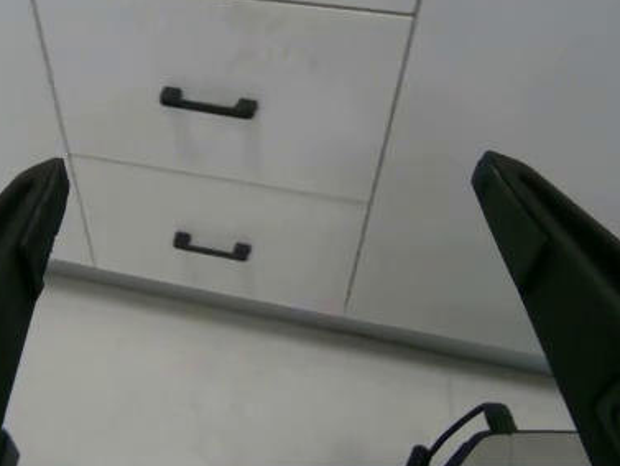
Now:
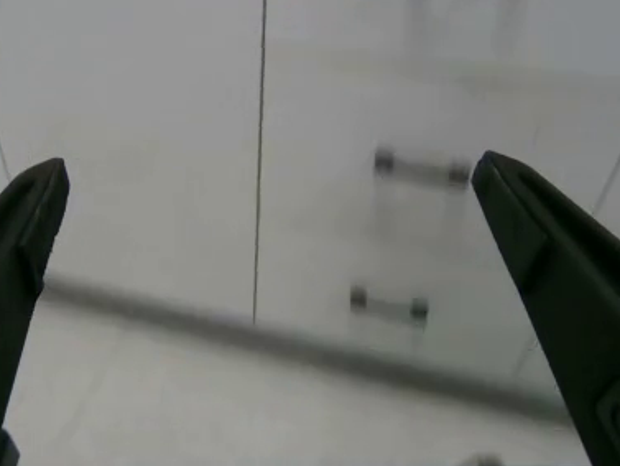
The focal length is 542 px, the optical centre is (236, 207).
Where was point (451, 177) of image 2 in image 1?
[244, 115]
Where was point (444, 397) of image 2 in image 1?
[293, 333]
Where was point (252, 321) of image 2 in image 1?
[93, 268]
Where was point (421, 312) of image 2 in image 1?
[244, 251]
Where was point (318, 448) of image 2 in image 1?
[159, 387]
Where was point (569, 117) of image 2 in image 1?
[340, 44]
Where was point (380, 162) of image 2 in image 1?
[168, 101]
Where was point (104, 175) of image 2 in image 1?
out of view
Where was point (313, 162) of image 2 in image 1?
[107, 100]
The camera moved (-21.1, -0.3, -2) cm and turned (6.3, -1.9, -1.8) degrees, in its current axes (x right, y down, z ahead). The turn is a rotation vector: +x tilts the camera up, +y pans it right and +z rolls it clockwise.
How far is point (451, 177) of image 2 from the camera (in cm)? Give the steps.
Match in image 1: (244, 115)
Lens distortion: small
Without the rotation = (244, 115) rotated by (-6.3, 1.9, 1.8) degrees = (264, 176)
Shift in x = 264 - 451 = -187 px
Pixels from centre = 264 - 236 = 28 px
Depth = (focal length * move right - pixels from centre * move ahead) / shift = (542 * (-21.1) - 28 * (-2)) / (-187) = (-11436.2 - (-56)) / (-187) = -11380.2 / (-187) = 60.9 cm
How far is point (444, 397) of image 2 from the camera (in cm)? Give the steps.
Match in image 1: (293, 333)
Lens distortion: small
Without the rotation = (293, 333) rotated by (-6.3, 1.9, 1.8) degrees = (308, 400)
Shift in x = 308 - 444 = -136 px
Pixels from centre = 308 - 236 = 72 px
Depth = (focal length * move right - pixels from centre * move ahead) / shift = (542 * (-21.1) - 72 * (-2)) / (-136) = (-11436.2 - (-144)) / (-136) = -11292.2 / (-136) = 83.0 cm
